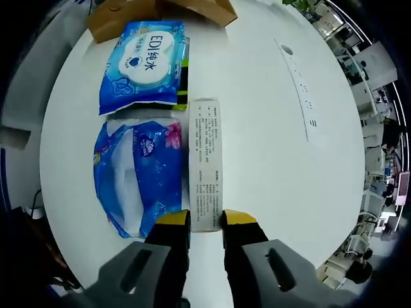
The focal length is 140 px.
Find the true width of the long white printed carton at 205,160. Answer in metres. about 0.027 metres
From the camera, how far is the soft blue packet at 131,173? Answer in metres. about 0.104 metres
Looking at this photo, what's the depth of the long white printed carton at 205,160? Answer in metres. about 0.110 metres
